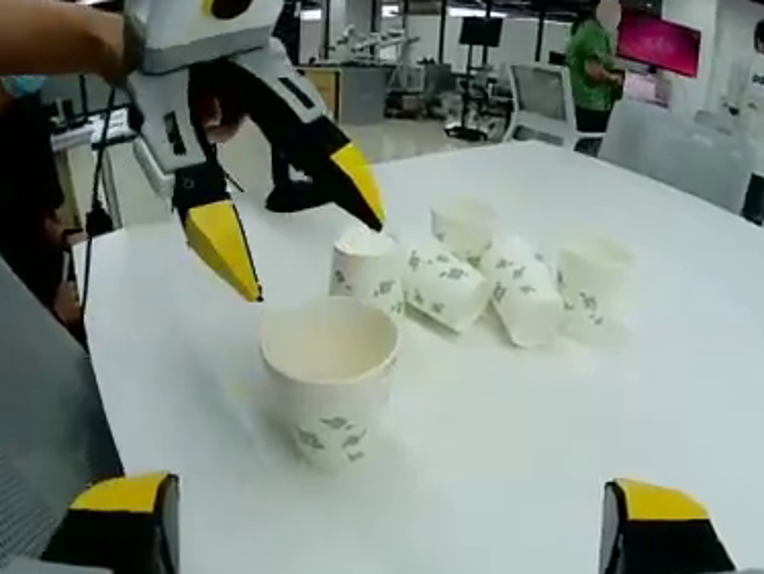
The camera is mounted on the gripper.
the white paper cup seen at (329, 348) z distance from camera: 24.6 cm
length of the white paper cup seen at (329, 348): 10.2 cm
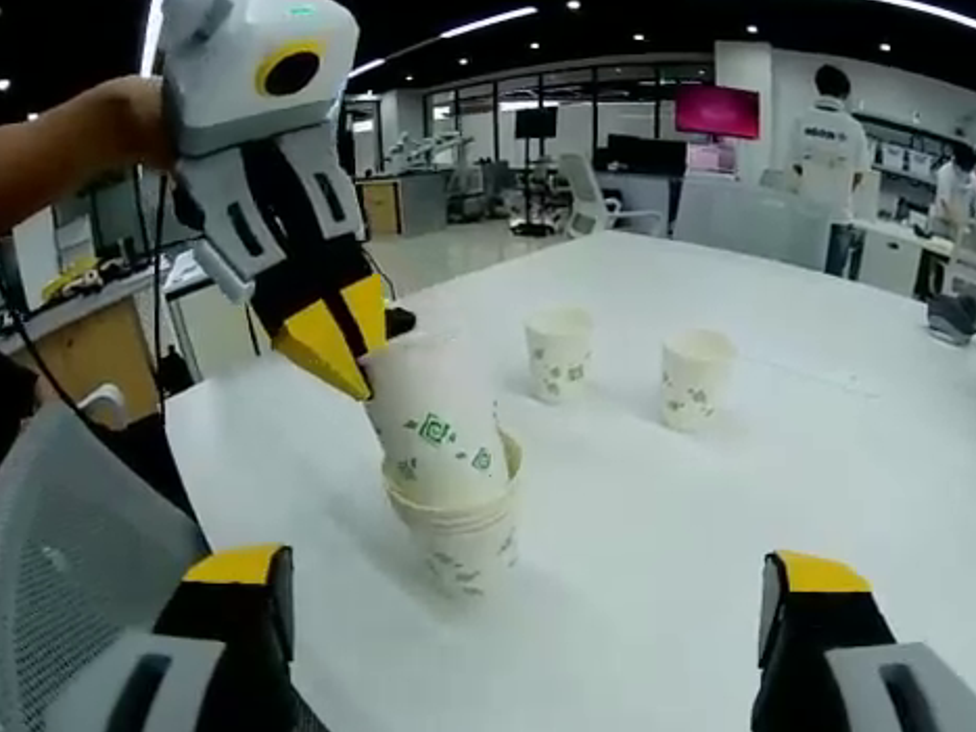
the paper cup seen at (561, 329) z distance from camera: 44.0 cm
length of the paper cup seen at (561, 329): 9.7 cm
